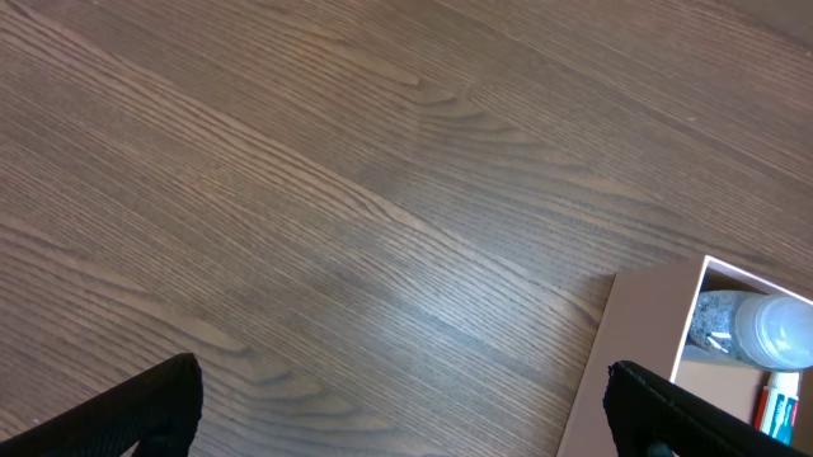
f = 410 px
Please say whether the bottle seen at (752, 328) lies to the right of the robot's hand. yes
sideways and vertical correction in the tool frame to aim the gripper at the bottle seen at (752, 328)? 0.20 m to the right, then 0.09 m down
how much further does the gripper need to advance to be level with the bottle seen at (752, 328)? about 0.12 m
